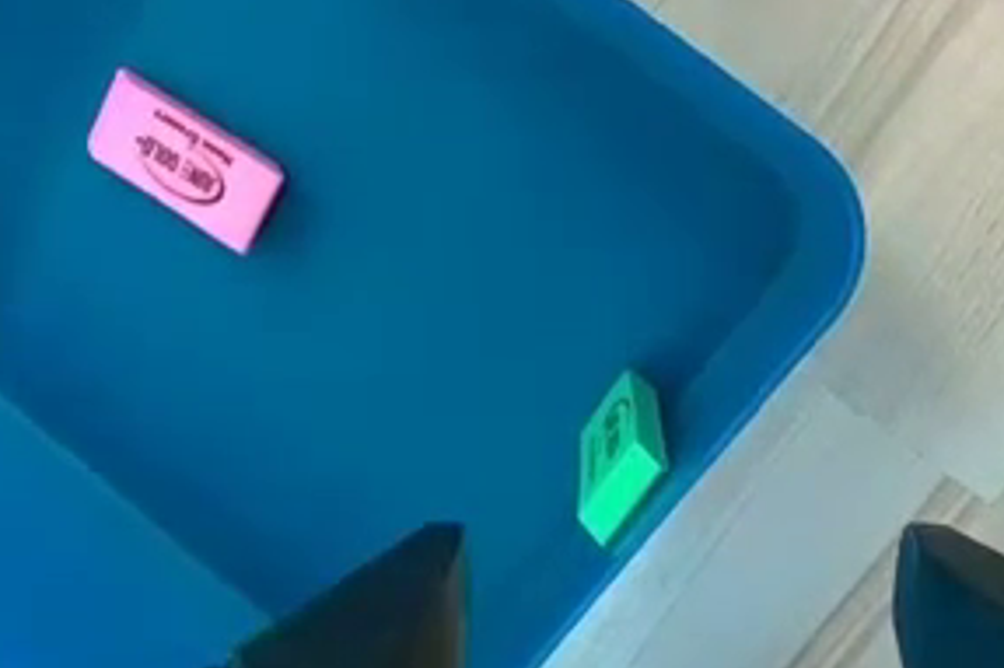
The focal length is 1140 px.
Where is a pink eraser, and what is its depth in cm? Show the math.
Pixel: (197, 169)
Opposite edges: (159, 200), (207, 123)
Size in pixels = √((207 − 159)² + (200 − 123)²) = 91 px
Actual size ≈ 2.1 cm
Distance from the camera = focal length × actual size / size in pixels = 1140 × 2.1 / 91 = 26.3 cm
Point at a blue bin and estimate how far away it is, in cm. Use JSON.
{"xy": [89, 424], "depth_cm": 29.0}
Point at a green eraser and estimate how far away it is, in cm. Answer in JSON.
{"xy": [627, 456], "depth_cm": 21.3}
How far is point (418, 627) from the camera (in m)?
0.082
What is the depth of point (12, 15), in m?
0.271
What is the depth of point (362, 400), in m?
0.271
